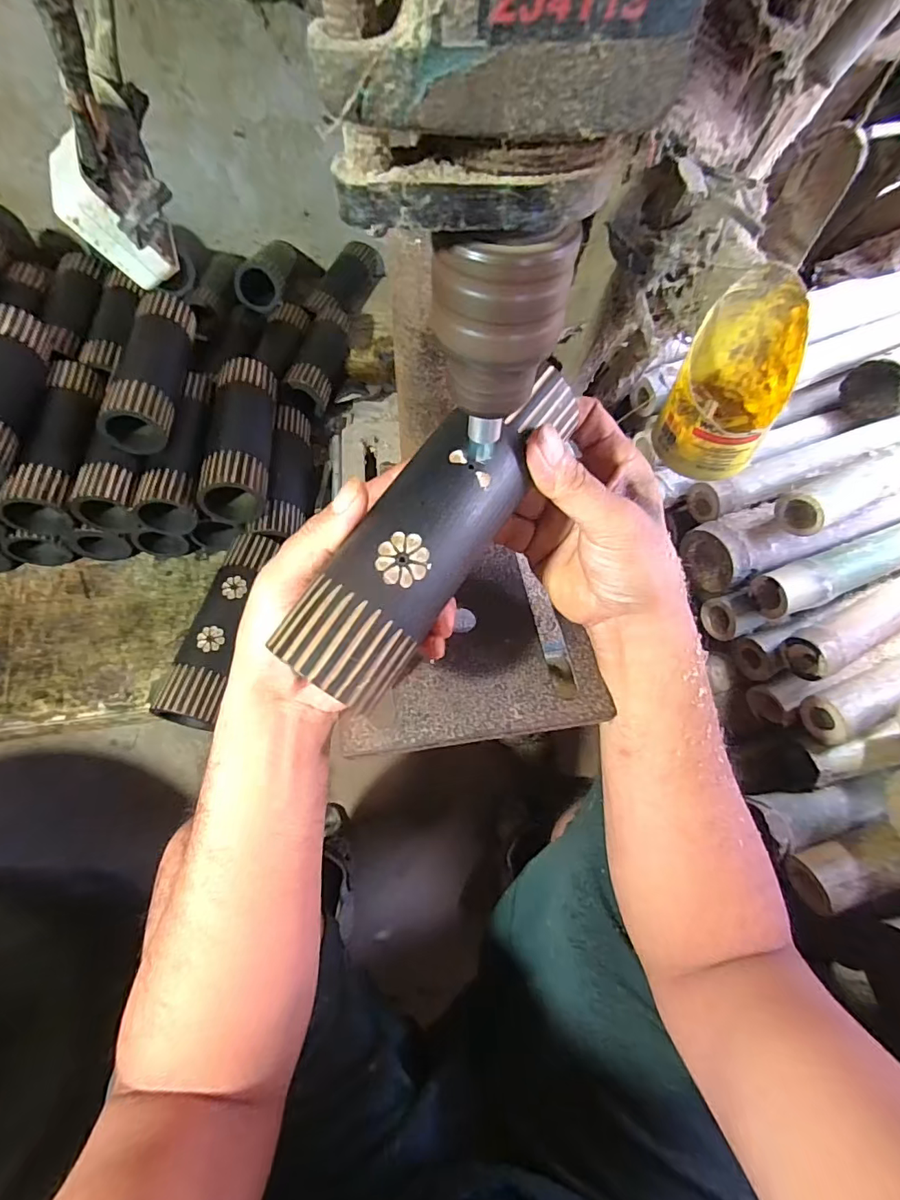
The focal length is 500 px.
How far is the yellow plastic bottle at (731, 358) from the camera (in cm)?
42.9
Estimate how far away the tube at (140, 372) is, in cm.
48.8
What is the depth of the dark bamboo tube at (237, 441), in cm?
51.2
